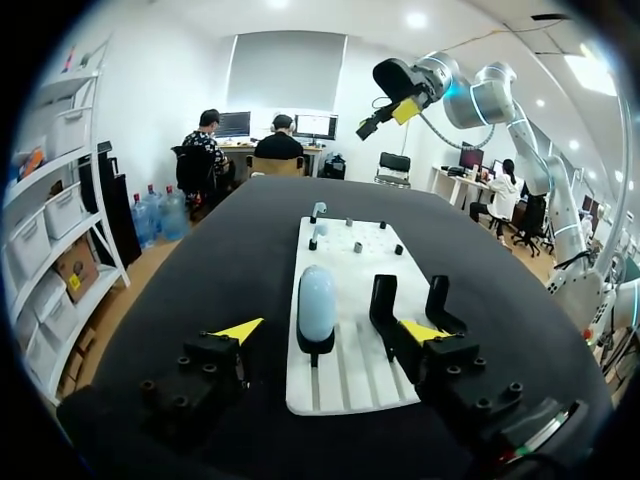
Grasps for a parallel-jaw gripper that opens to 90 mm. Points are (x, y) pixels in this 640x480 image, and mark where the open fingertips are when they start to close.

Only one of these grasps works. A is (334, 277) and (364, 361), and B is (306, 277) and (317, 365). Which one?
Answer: B

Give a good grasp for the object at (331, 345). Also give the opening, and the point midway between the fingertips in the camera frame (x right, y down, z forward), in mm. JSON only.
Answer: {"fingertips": [[282, 319], [348, 316]], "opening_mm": 47, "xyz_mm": [-10, 52, 141]}

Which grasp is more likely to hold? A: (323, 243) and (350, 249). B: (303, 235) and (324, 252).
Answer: B

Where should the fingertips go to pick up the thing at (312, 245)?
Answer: [[306, 247], [329, 236]]

